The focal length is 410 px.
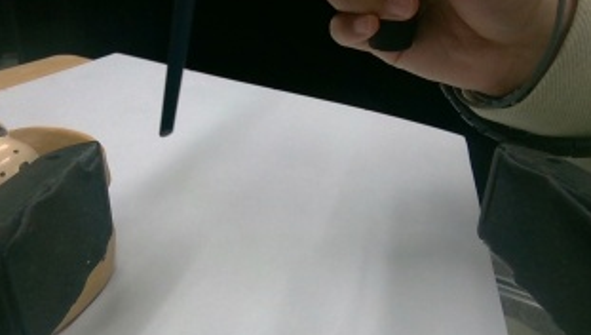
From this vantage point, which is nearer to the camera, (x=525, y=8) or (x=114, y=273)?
(x=525, y=8)

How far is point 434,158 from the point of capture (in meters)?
0.459

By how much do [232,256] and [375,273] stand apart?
96mm

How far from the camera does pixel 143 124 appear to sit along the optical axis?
0.417 meters

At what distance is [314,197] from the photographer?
35.2 cm

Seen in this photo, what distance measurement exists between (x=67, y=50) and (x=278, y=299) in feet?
4.331

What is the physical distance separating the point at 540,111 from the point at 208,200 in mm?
231

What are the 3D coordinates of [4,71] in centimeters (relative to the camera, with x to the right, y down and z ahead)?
(-38.8, -12.8, 52.2)

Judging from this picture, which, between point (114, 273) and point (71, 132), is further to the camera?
point (114, 273)

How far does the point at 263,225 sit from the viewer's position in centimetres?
30.5

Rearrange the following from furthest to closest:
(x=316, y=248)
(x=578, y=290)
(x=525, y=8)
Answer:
(x=316, y=248) → (x=525, y=8) → (x=578, y=290)

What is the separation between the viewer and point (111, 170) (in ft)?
1.090

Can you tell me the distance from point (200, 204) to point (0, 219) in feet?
0.834

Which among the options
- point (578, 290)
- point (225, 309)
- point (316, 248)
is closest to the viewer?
point (578, 290)

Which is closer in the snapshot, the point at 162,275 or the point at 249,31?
the point at 162,275

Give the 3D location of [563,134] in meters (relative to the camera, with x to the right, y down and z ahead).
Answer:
(0.168, -0.021, 0.271)

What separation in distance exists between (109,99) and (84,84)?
0.057 metres

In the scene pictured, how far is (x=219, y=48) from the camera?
1005 mm

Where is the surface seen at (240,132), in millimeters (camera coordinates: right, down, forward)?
(-60, -38, 442)

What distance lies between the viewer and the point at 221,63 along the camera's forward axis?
1018 mm

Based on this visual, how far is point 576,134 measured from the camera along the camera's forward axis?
0.883 feet

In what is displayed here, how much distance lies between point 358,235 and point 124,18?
108.1cm

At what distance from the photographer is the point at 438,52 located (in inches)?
9.46
